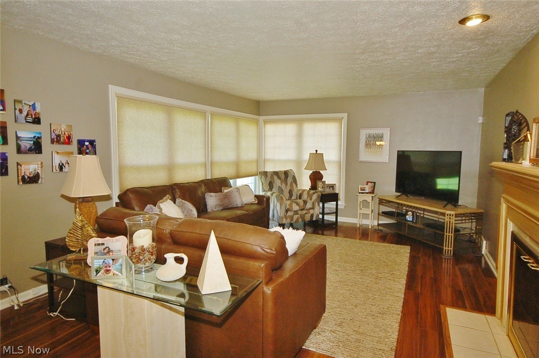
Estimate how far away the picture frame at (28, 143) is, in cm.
288.4
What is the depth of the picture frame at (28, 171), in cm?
291.3
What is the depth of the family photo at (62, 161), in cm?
317.0
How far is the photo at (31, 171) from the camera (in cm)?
291.3
